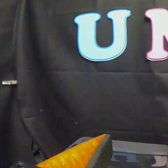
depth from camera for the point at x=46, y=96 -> 106.2cm.
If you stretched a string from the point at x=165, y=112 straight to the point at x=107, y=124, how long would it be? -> 32.7cm.
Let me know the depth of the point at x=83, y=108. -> 96.1cm.
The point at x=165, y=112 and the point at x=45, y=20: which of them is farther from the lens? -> The point at x=45, y=20.
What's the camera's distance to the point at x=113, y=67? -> 85.9cm.
